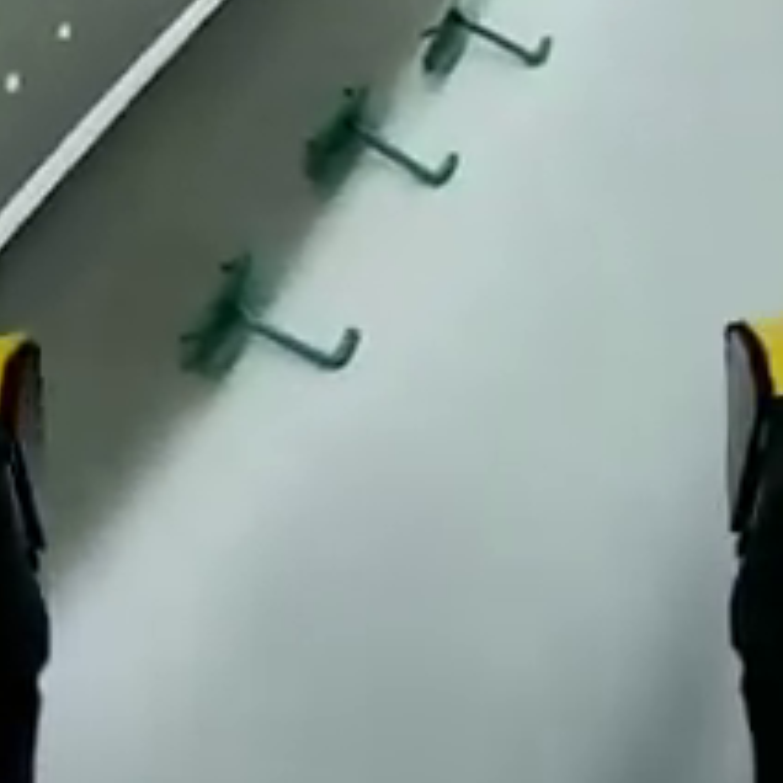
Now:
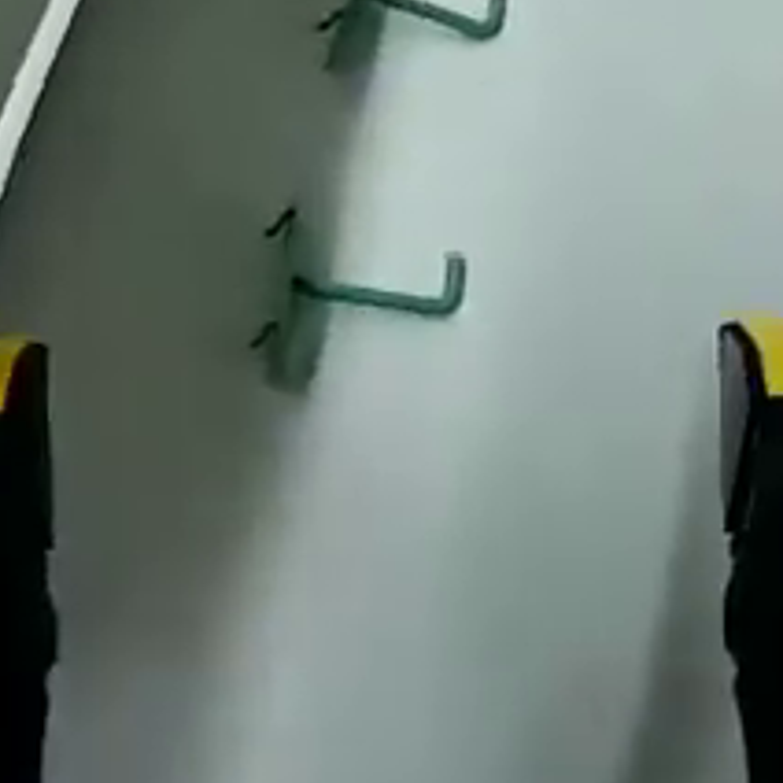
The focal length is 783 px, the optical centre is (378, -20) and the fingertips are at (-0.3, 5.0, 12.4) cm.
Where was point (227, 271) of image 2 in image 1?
[181, 283]
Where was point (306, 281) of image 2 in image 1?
[240, 311]
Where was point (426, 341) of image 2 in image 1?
[315, 381]
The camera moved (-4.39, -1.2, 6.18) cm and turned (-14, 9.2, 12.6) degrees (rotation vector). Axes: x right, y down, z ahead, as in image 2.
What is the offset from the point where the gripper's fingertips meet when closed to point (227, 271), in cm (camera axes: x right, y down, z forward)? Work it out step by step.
Same point in image 1: (181, 283)
Lens distortion: too large to triangulate
Depth by eye ~ 17.4 cm
Right of the camera ~ -3.6 cm
Down from the camera ~ 6.9 cm
From the fingertips = (right, down, depth) - fingertips = (-3.6, 6.9, 17.4) - (-0.3, 5.0, 12.4) = (-3.3, 1.9, 5.0) cm
Would the fingertips close on that exact spot? no
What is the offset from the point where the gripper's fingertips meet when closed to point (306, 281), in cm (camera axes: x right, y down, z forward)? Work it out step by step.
Same point in image 1: (240, 311)
Lens distortion: too large to triangulate
Depth by eye ~ 17.1 cm
Right of the camera ~ -1.7 cm
Down from the camera ~ 7.0 cm
From the fingertips = (right, down, depth) - fingertips = (-1.7, 7.0, 17.1) - (-0.3, 5.0, 12.4) = (-1.4, 2.0, 4.7) cm
Would the fingertips close on that exact spot? no
